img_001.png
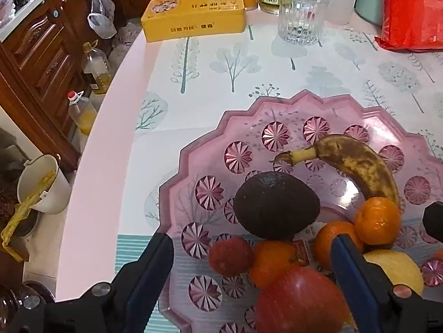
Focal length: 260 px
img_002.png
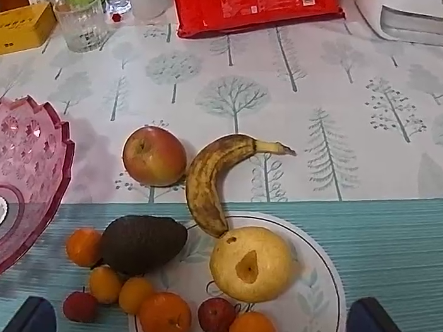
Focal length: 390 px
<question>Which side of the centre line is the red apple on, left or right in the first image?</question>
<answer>right</answer>
